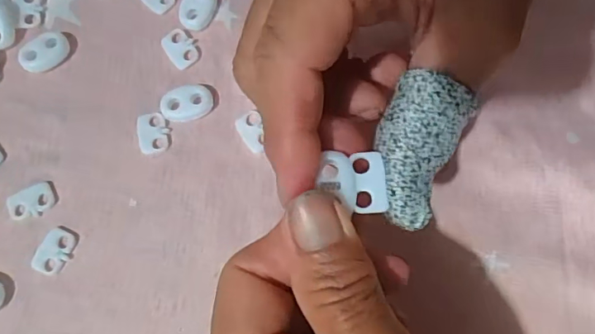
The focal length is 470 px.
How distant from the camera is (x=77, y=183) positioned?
19.9 cm

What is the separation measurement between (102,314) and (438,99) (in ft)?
0.495

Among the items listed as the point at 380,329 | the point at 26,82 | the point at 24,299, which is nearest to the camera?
the point at 380,329

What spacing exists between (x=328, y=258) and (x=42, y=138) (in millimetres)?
148

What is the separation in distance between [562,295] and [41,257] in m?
0.209

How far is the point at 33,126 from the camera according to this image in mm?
205

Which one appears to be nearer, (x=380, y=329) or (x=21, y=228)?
(x=380, y=329)

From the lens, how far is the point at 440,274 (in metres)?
0.187

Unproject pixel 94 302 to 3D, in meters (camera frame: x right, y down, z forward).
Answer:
(-0.081, 0.054, 0.188)

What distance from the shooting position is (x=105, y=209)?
19.6cm

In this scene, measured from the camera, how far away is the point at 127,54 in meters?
0.215

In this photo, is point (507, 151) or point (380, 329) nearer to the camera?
point (380, 329)

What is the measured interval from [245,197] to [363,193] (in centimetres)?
7.0

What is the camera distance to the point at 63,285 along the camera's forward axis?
18.8cm

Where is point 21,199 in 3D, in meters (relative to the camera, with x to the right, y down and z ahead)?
(-0.115, 0.014, 0.194)

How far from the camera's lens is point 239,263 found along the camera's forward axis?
14.0 cm

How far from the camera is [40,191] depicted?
0.196 metres

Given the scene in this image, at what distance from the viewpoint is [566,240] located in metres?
0.189

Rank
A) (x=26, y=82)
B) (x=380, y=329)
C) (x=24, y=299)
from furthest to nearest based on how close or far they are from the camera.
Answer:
1. (x=26, y=82)
2. (x=24, y=299)
3. (x=380, y=329)

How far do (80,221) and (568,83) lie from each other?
0.719 feet

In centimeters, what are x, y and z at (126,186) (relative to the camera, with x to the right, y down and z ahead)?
(-7.3, 0.8, 19.9)

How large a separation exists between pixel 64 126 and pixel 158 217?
6.0cm

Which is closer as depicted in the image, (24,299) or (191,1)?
(24,299)
